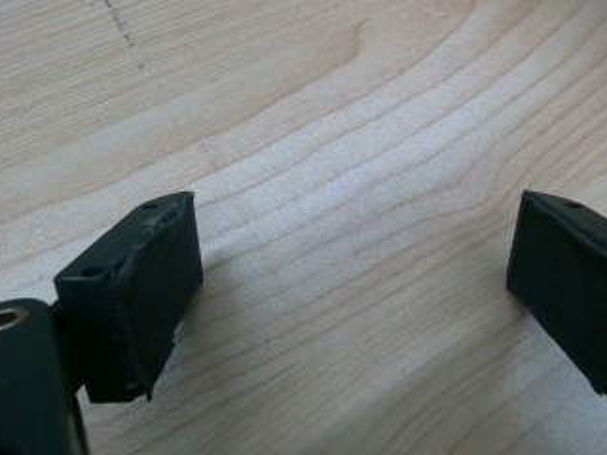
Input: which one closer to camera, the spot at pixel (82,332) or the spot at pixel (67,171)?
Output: the spot at pixel (82,332)
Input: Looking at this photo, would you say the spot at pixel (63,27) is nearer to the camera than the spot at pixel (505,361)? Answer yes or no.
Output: no
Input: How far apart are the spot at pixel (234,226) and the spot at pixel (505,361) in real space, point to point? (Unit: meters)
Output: 0.073 m
